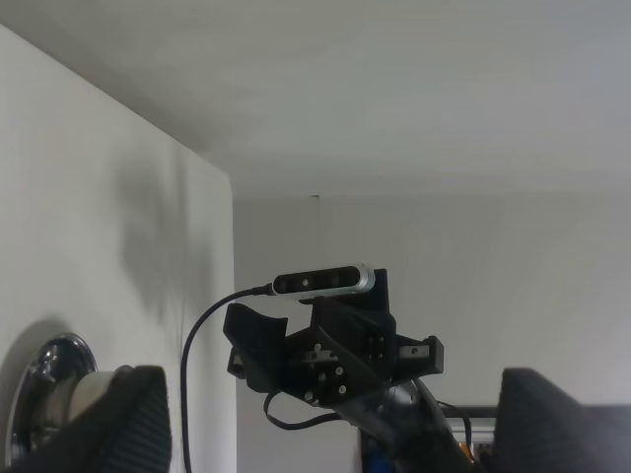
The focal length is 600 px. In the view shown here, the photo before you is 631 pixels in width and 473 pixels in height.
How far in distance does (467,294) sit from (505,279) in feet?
0.22

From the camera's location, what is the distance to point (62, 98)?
1.127 ft

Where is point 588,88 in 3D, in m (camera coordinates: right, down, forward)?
(0.221, -0.126, 0.499)

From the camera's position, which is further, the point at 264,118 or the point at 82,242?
the point at 264,118

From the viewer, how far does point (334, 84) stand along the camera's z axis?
47.5 cm

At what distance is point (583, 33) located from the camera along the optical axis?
39.4 cm

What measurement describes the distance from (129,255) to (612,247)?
83.5cm

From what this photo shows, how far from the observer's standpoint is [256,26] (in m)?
0.37

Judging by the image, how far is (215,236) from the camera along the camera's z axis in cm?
71.7

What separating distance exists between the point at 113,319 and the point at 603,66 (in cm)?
40.0

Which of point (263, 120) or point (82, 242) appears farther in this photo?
point (263, 120)

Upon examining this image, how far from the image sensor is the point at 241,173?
79.4cm

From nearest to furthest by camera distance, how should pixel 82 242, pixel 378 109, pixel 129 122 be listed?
pixel 82 242 → pixel 129 122 → pixel 378 109

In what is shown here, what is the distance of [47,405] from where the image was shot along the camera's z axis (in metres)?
0.28

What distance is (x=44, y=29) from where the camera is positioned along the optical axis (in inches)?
14.50

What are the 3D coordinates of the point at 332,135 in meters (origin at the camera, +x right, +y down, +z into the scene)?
(0.013, -0.109, 0.619)

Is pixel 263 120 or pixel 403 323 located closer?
pixel 263 120

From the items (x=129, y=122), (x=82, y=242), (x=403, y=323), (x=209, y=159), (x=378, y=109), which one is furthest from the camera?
(x=403, y=323)

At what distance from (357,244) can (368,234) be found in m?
0.03

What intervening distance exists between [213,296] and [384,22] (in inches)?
16.28

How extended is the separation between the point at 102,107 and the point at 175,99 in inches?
4.42

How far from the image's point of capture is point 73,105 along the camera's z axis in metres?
0.36

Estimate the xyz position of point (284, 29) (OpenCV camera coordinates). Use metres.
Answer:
(-0.023, -0.132, 0.376)
